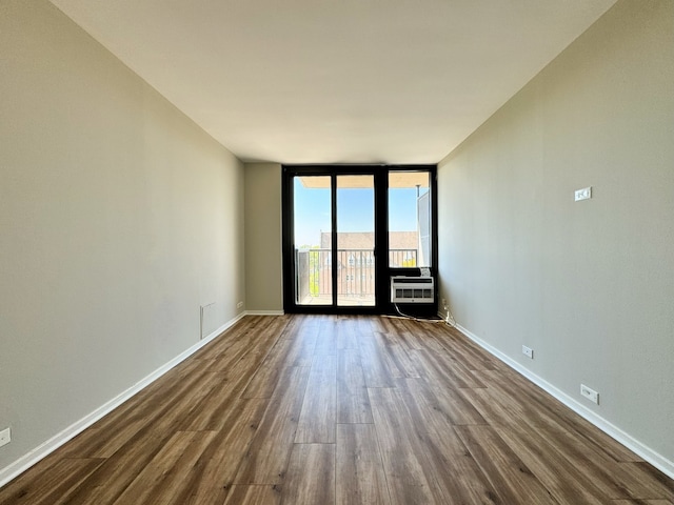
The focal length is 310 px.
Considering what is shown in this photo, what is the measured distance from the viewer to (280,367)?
289cm

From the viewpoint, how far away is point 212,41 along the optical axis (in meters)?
2.07

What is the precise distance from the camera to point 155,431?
189 cm

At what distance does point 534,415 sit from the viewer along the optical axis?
2.04 metres

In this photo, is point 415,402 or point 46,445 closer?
point 46,445

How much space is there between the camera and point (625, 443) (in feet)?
5.61

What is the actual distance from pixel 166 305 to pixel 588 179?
3.48m

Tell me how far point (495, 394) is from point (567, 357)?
0.57m

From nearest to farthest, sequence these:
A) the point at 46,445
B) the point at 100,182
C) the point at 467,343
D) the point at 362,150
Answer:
the point at 46,445
the point at 100,182
the point at 467,343
the point at 362,150

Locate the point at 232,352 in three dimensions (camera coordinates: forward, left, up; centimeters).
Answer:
(332, 113, -109)

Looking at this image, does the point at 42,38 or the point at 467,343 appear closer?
the point at 42,38

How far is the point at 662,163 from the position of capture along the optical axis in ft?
5.02

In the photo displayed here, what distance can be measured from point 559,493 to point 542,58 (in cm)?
274

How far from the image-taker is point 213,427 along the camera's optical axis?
192 centimetres

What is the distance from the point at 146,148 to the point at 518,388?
364 cm

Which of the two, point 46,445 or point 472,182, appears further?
point 472,182

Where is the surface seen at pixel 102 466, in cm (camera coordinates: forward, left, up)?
(158, 121, -110)

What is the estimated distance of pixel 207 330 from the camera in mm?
3729

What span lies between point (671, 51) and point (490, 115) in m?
1.82

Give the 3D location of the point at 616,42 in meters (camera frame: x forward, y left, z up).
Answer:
(1.78, -1.62, 1.22)

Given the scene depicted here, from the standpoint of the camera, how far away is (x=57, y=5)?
1758 mm

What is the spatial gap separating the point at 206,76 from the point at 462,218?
3.36m

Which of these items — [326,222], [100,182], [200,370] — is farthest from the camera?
[326,222]
